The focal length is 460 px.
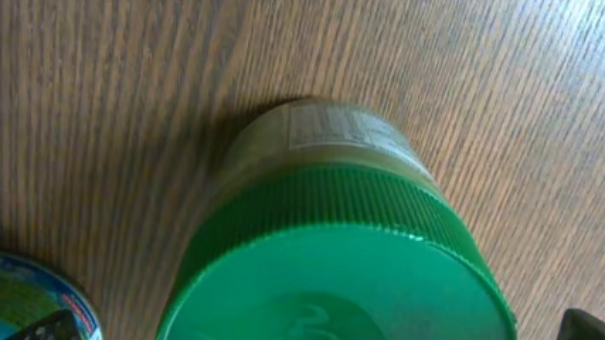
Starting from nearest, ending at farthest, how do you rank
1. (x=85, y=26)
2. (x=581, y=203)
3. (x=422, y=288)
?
1. (x=422, y=288)
2. (x=85, y=26)
3. (x=581, y=203)

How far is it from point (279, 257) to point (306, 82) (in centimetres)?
8.4

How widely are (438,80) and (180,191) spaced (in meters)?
0.093

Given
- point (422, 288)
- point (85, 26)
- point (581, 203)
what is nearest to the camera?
point (422, 288)

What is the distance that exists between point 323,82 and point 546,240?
0.102 m

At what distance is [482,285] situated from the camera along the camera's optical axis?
2.90 inches

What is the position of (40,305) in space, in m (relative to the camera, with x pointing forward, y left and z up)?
(0.156, 0.087, -0.045)

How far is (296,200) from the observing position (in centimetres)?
7.7

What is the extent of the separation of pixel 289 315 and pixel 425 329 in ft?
0.076

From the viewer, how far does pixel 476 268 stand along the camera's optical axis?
0.237ft

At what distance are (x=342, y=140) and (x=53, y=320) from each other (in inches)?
2.60

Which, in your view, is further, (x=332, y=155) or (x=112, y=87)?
(x=112, y=87)

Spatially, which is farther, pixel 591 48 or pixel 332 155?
pixel 591 48

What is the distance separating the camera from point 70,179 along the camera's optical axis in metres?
0.158

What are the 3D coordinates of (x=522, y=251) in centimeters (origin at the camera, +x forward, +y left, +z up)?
(16.9, -8.3, -3.1)

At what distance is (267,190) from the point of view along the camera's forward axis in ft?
0.271

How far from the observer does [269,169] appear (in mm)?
91

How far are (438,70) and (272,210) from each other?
9.1cm

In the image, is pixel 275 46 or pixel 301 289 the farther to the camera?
pixel 275 46

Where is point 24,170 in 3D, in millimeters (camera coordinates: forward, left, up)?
(156, 92, 0)

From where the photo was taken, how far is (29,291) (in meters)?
0.157

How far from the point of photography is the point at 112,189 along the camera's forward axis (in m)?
0.159

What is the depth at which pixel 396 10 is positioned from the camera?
136 mm
